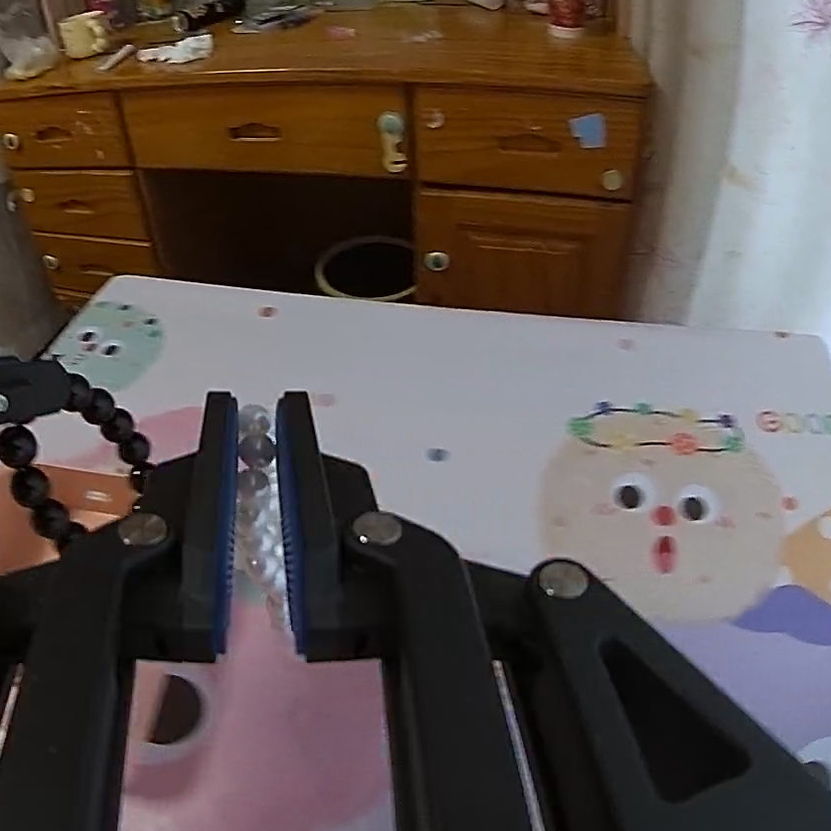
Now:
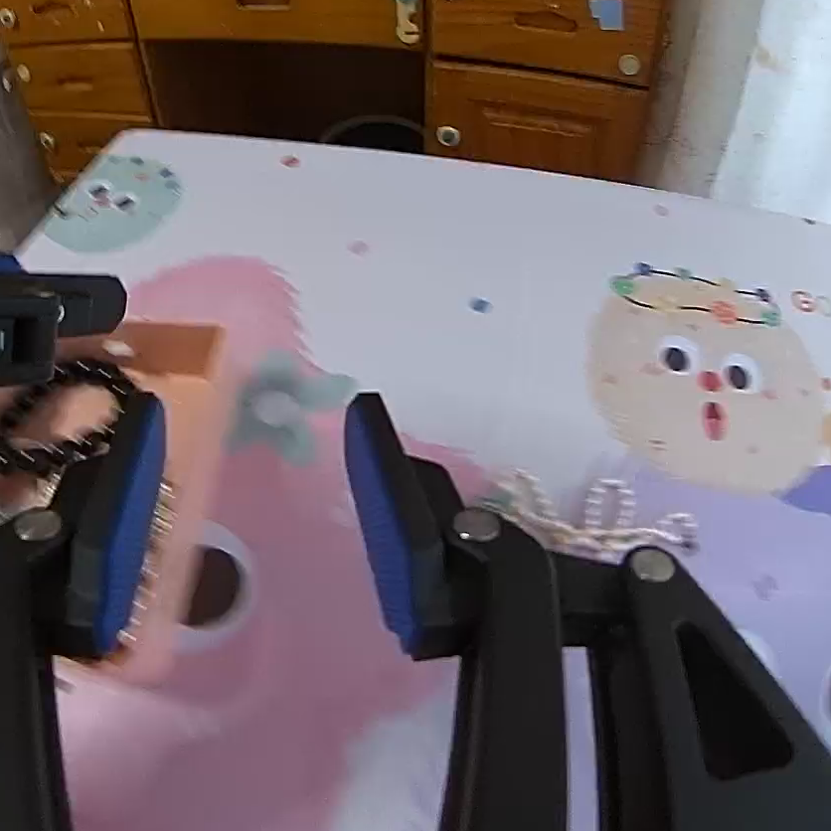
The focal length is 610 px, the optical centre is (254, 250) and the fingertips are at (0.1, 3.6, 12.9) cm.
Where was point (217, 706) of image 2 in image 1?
[175, 812]
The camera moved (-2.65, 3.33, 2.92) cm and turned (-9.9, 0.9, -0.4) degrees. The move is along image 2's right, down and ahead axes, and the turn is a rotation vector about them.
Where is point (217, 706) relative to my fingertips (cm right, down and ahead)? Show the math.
Same point in image 1: (175, 812)
Lens distortion: too large to triangulate
Estimated depth ≈ 20.7 cm
Right of the camera ≈ -1.6 cm
Down from the camera ≈ 19.5 cm
Offset = (right, down, depth) - fingertips = (-1.6, 19.5, 20.7) - (0.1, 3.6, 12.9) = (-1.7, 15.9, 7.8) cm
If I closed now, would that point be between the fingertips? no
